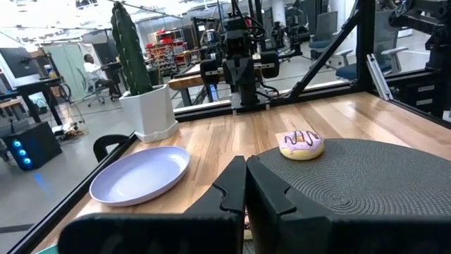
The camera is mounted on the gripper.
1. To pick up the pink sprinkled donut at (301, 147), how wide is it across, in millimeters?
78 mm.
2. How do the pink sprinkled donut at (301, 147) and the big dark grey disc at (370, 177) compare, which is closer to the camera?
The big dark grey disc.
